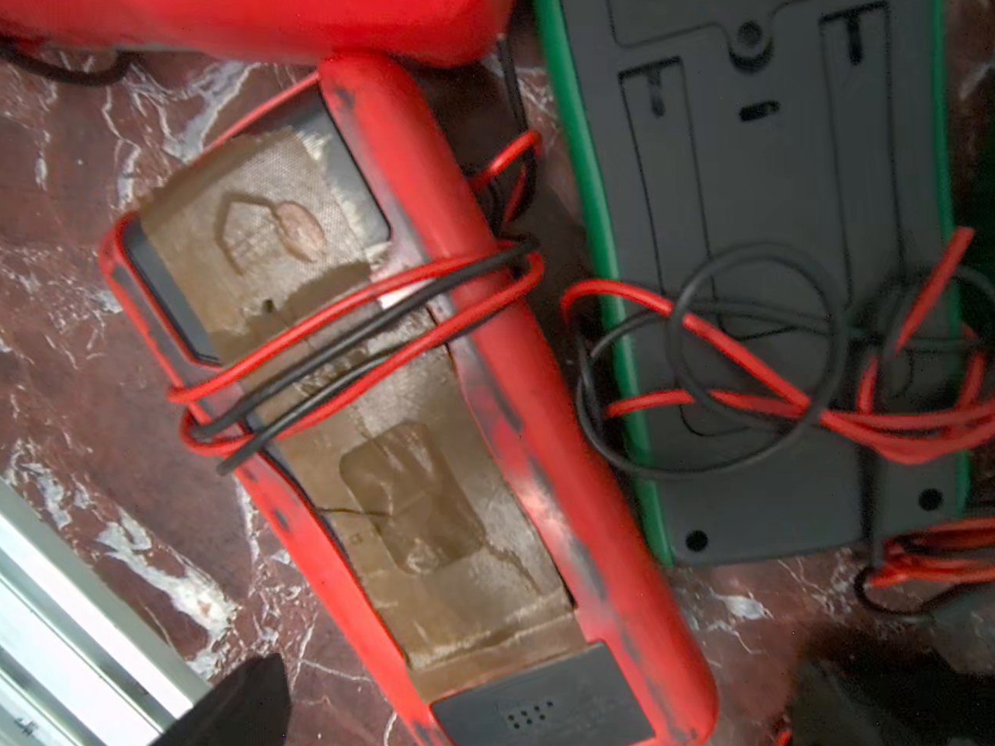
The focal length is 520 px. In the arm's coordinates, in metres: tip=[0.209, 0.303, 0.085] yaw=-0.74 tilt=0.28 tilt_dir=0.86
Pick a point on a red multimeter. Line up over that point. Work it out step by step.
Red multimeter: pixel (447, 513)
Where the gripper would land: (534, 575)
Offset right in the picture ~ -0.021 m
Offset up in the picture ~ 0.014 m
Picture right, in the arm's axes = (cos(yaw), sin(yaw)) = (cos(-0.74), sin(-0.74)) = (0.738, -0.674)
Picture up, in the arm's axes = (-sin(yaw), cos(yaw)) = (0.674, 0.738)
Move = offset right * picture right + offset up * picture up = -0.021 * (0.738, -0.674) + 0.014 * (0.674, 0.738) = (-0.006, 0.024) m
Goal = tip + move = (0.209, 0.303) + (-0.006, 0.024) = (0.203, 0.327) m
Length of the move = sqrt((-0.006)**2 + 0.024**2) = 0.025 m
Lined up before the move (within 0.02 m)? 0.025 >= 0.02, so no
